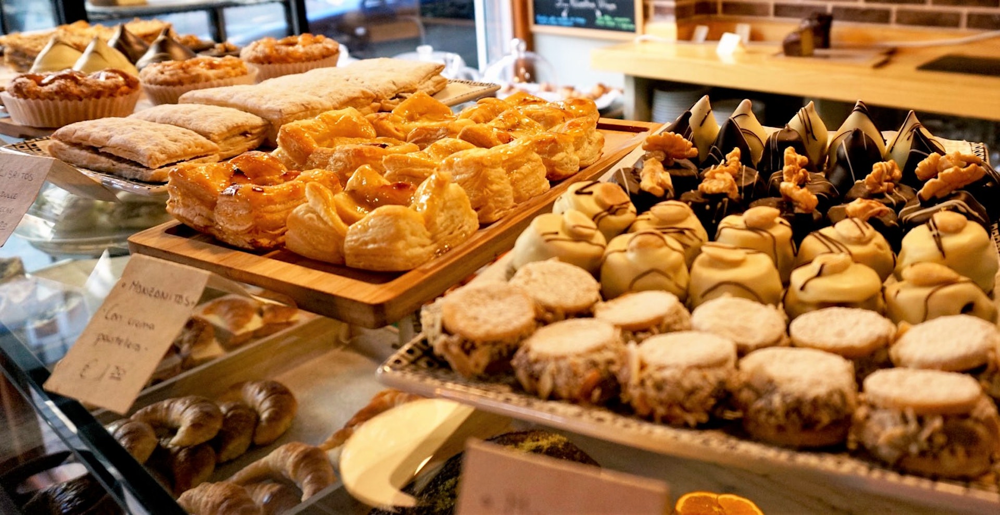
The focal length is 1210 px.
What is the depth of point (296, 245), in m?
0.697
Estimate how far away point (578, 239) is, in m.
0.607
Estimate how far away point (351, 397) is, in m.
0.663
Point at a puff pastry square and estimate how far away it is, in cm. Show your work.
Pixel: (129, 146)
Endpoints: (51, 144), (217, 152)
Apparent size = √((217 - 51)² + (152 - 144)²) = 166 px
Real size ≈ 11.8 cm
Depth = focal length · real size / apparent size = 1210 · 11.8 / 166 = 86.0 cm
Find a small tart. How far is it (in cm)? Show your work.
Pixel: (193, 71)
Endpoints: (139, 76), (246, 65)
Apparent size = √((246 - 139)² + (76 - 65)²) = 108 px
Real size ≈ 9.5 cm
Depth = focal length · real size / apparent size = 1210 · 9.5 / 108 = 106.4 cm
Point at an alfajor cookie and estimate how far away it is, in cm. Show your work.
Pixel: (795, 396)
Endpoints: (731, 385), (856, 405)
Apparent size = √((856 - 731)² + (405 - 385)²) = 127 px
Real size ≈ 5.3 cm
Depth = focal length · real size / apparent size = 1210 · 5.3 / 127 = 50.5 cm
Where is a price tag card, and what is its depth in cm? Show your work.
Pixel: (128, 333)
Endpoints: (78, 399), (184, 265)
Apparent size = √((184 - 78)² + (399 - 265)²) = 171 px
Real size ≈ 8.4 cm
Depth = focal length · real size / apparent size = 1210 · 8.4 / 171 = 59.4 cm
